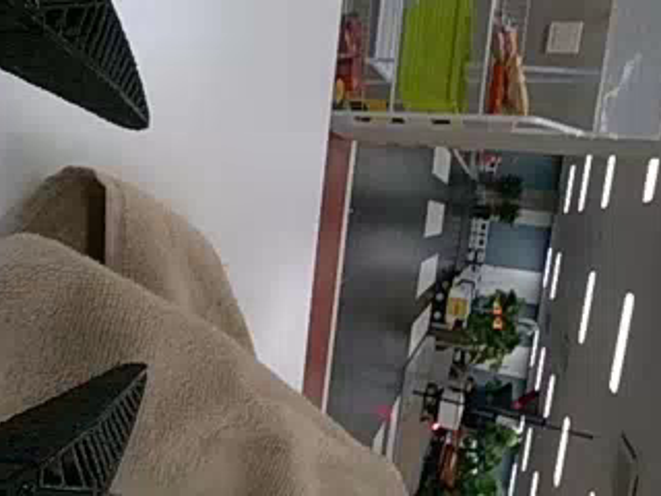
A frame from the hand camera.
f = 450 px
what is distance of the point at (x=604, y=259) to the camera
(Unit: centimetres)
727.8 centimetres
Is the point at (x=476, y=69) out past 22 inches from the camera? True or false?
True
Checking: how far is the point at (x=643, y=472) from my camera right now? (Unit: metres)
4.450 metres
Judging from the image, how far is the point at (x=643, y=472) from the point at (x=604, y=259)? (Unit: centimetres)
374.7 centimetres
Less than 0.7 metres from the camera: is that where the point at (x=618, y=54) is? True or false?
False
